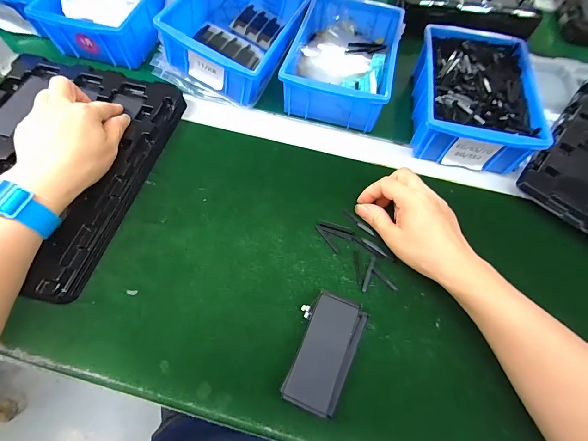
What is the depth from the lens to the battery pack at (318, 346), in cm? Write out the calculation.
Edge pixels: (342, 298), (303, 409)
Real size across the view ≈ 10.4 cm
Apparent size = √((342 - 303)² + (409 - 298)²) = 118 px
Focal length ≈ 300 px
Depth = focal length · real size / apparent size = 300 · 10.4 / 118 = 26.4 cm
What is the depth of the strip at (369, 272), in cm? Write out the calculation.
Edge pixels: (374, 256), (363, 292)
Real size across the view ≈ 3.8 cm
Apparent size = √((374 - 363)² + (292 - 256)²) = 38 px
Depth = focal length · real size / apparent size = 300 · 3.8 / 38 = 30.0 cm
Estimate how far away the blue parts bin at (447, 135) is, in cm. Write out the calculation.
Edge pixels: (481, 31), (481, 171)
Real size across the view ≈ 18.9 cm
Apparent size = 171 - 31 = 140 px
Depth = focal length · real size / apparent size = 300 · 18.9 / 140 = 40.5 cm
